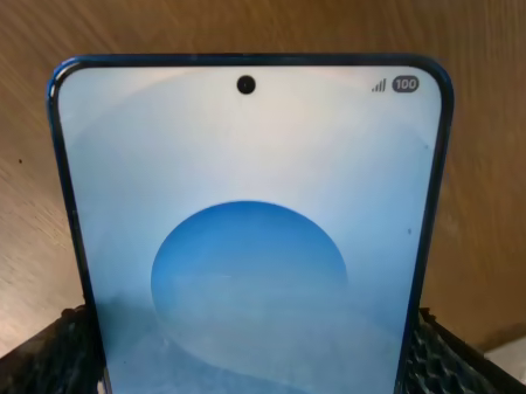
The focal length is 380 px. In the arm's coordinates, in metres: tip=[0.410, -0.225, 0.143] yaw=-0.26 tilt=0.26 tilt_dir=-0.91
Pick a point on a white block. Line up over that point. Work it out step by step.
White block: at (524, 359)
Where the gripper would land: (256, 331)
Error right in the picture: about 0.318 m
Error up in the picture: about -0.294 m
Picture right, in the arm's axes = (cos(yaw), sin(yaw)) = (cos(-0.26), sin(-0.26)) = (0.966, -0.257)
Picture up, in the arm's axes = (-sin(yaw), cos(yaw)) = (0.257, 0.966)
Move = error right * picture right + error up * picture up = 0.318 * (0.966, -0.257) + (-0.294) * (0.257, 0.966) = (0.232, -0.366) m
Target = tip + move = (0.410, -0.225) + (0.232, -0.366) = (0.642, -0.591) m
Distance to move = sqrt(0.232^2 + (-0.366)^2) = 0.433 m
Lined up before the move (within 0.02 m)? 0.433 >= 0.02, so no
